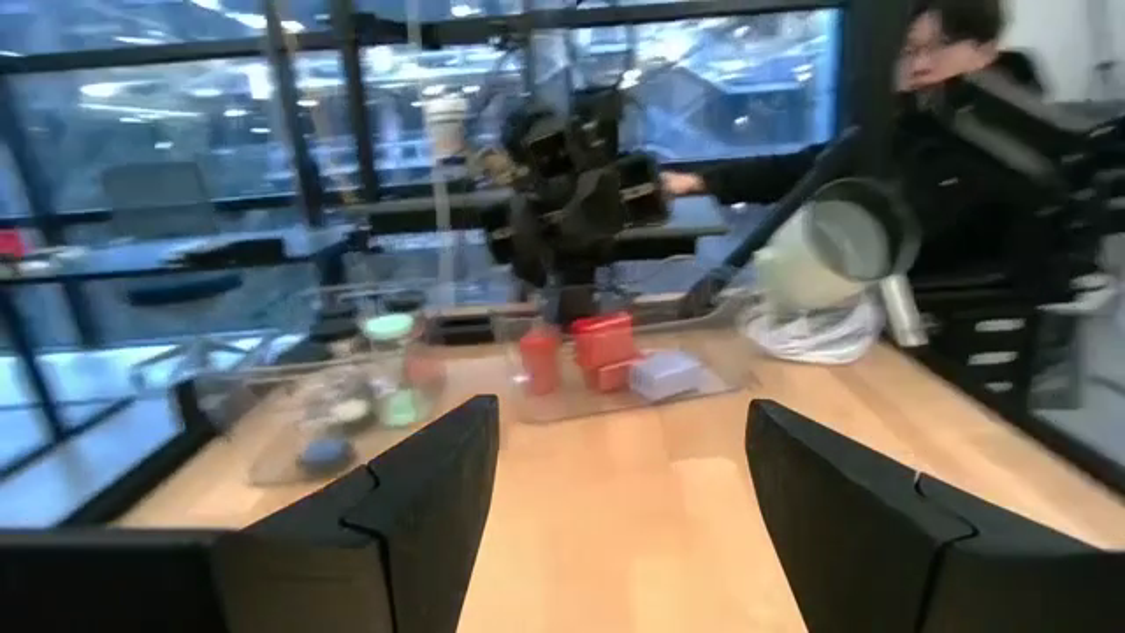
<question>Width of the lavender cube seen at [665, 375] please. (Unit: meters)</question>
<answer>0.05 m</answer>
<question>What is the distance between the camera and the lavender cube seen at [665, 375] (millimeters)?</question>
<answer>566 mm</answer>
